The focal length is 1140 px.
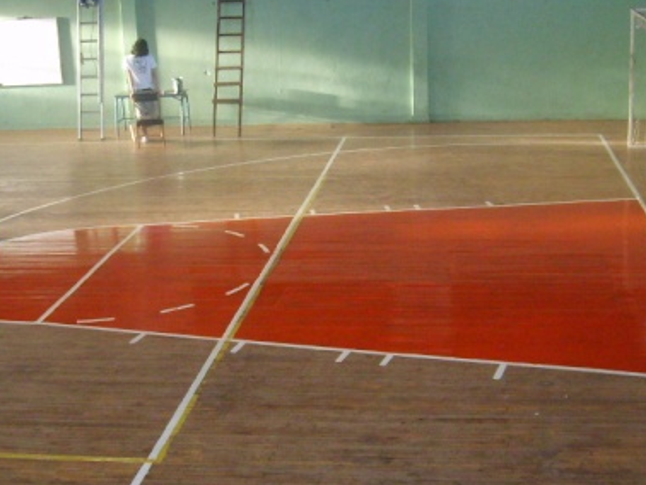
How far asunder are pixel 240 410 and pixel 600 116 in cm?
1508

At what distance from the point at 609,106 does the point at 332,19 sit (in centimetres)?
530

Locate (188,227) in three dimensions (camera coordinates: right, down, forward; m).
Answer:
(-1.52, -0.16, 12.89)

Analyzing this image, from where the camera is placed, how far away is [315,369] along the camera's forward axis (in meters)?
8.30

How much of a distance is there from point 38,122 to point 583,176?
1142cm

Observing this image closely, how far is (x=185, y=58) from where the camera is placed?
21.5m

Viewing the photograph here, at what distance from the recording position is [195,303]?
10020mm

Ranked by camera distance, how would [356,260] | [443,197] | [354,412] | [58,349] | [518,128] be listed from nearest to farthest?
1. [354,412]
2. [58,349]
3. [356,260]
4. [443,197]
5. [518,128]

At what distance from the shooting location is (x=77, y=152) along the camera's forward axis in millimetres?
18814

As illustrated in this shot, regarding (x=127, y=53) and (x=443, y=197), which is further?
(x=127, y=53)

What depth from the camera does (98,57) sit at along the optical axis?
829 inches

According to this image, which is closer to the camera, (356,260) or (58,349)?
(58,349)

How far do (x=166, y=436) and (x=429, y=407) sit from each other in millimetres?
1736

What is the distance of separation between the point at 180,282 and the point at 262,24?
37.7ft

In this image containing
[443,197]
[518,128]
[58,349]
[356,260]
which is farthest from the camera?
[518,128]

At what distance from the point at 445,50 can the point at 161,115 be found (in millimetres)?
5364

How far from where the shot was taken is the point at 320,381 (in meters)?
8.06

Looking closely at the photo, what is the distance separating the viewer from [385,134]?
65.6 feet

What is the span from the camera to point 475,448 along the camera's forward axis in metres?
6.88

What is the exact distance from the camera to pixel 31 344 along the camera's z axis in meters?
9.03

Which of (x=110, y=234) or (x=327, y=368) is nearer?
(x=327, y=368)

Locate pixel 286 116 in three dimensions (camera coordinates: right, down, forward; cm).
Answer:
(-70, -237, 2161)

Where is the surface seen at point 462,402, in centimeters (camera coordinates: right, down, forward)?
(92, 106, 758)
